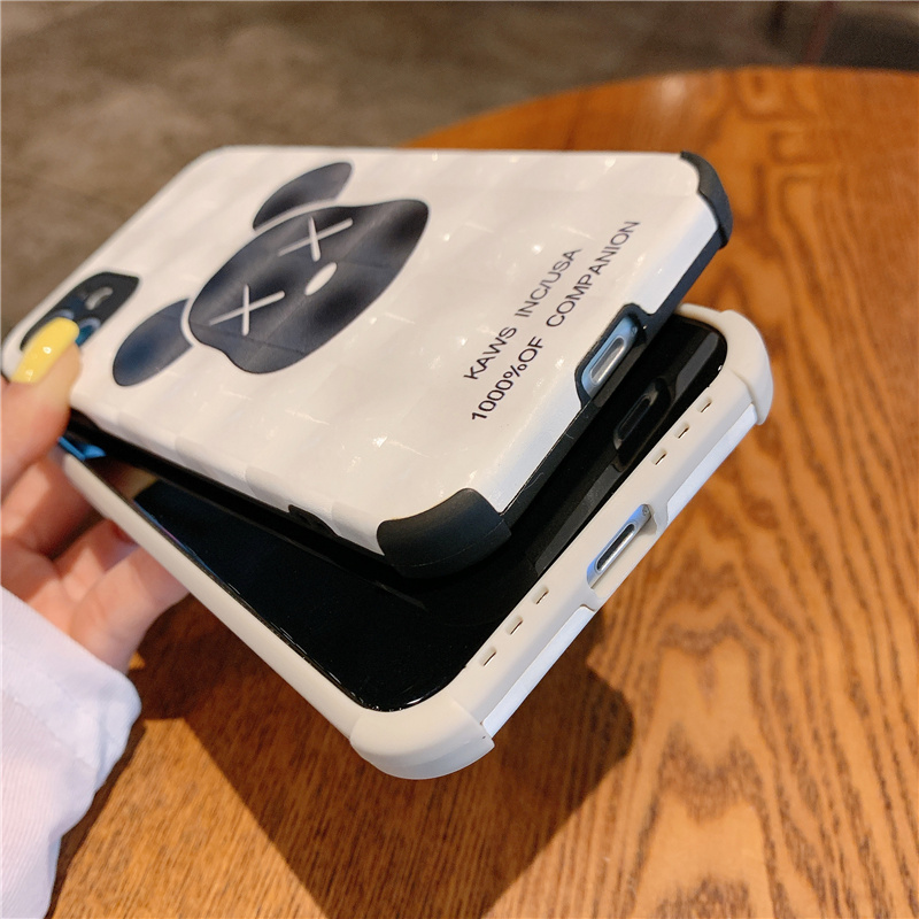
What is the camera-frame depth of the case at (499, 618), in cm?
17.5
